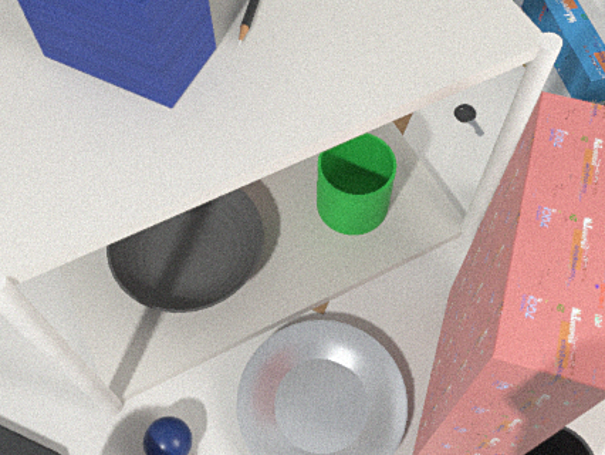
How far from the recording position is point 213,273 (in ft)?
2.257

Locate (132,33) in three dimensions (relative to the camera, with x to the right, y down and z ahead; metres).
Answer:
(-0.098, -0.112, 0.396)

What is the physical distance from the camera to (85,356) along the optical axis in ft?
2.191

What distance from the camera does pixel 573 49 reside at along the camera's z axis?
0.787 meters

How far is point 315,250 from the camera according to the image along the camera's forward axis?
2.309 feet

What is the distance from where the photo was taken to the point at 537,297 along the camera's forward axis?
35.8cm

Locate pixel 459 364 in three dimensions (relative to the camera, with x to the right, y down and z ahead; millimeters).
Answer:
(104, 91, 462)

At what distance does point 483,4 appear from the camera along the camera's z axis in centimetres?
49.2

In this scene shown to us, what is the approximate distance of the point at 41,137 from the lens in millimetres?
440

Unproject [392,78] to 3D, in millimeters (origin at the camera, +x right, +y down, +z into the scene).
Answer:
(60, -99, 461)

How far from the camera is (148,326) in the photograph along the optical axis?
2.187 feet

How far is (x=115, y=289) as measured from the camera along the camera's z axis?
685mm
